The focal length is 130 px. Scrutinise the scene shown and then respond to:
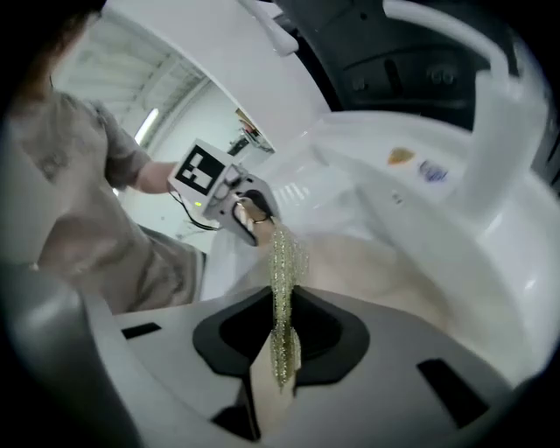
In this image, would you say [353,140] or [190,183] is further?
[353,140]

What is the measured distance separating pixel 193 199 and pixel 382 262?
1.065 ft

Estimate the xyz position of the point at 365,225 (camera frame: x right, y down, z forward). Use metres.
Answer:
(0.179, 0.006, 0.260)

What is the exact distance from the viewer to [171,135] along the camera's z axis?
87.24 inches

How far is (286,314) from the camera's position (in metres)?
0.093

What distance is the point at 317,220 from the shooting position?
0.893 ft

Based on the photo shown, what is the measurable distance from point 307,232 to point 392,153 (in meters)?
0.212

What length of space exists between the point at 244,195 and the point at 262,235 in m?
0.081

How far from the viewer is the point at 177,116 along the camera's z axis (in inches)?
79.75

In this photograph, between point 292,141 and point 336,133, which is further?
point 292,141

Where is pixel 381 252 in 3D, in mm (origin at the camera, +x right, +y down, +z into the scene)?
(181, 55, 208)

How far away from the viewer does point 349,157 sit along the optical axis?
8.68 inches

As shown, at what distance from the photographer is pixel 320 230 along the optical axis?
0.912ft

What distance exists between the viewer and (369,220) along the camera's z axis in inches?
9.83

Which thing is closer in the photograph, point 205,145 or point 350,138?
point 205,145

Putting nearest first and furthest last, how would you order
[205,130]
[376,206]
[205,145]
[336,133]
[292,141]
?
[205,145] → [376,206] → [336,133] → [292,141] → [205,130]

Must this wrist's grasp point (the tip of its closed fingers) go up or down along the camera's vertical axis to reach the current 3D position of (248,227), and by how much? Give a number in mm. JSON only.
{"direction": "up", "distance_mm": 42}

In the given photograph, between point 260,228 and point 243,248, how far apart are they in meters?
0.052

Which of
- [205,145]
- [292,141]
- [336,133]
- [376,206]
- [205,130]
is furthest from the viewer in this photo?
[205,130]

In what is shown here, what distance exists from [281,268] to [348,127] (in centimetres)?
33.3

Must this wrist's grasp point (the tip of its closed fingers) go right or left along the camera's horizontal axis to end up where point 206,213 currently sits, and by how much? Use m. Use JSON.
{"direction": "left", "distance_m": 0.118}

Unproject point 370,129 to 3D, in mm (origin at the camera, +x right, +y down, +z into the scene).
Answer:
(171, -180, 198)

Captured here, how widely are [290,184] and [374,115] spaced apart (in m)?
0.253

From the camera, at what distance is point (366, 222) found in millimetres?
258

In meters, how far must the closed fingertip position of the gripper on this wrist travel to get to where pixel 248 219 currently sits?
0.188

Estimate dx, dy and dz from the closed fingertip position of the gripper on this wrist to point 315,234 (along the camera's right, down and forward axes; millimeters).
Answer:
(77, -28, 170)

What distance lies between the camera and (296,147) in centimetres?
36.6
